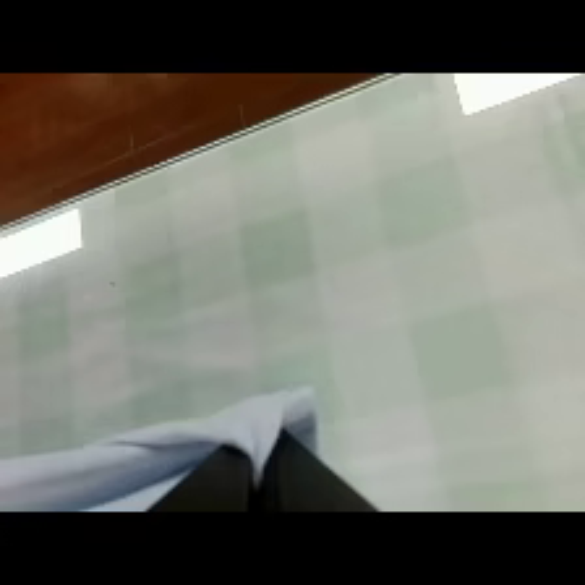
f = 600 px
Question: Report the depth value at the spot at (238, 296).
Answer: 31.7 cm

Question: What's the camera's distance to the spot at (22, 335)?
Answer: 36.5 cm

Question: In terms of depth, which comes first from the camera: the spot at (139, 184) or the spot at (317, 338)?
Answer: the spot at (317, 338)

